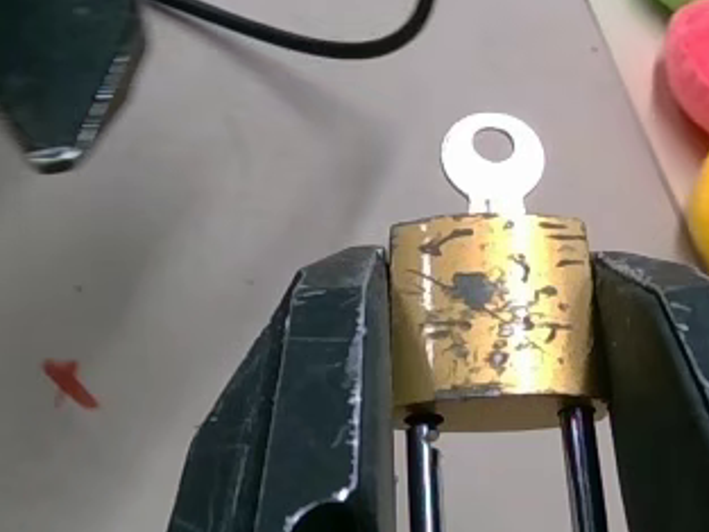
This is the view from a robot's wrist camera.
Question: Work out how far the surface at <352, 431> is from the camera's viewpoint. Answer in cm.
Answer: 6.7 centimeters.

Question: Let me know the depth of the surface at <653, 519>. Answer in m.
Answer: 0.078 meters.

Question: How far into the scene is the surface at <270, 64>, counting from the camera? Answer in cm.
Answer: 29.5 centimeters.

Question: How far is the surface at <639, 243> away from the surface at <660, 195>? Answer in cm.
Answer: 3.1 centimeters.

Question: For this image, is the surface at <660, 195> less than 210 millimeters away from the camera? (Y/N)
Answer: N.

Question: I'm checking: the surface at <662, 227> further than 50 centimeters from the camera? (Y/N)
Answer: N.

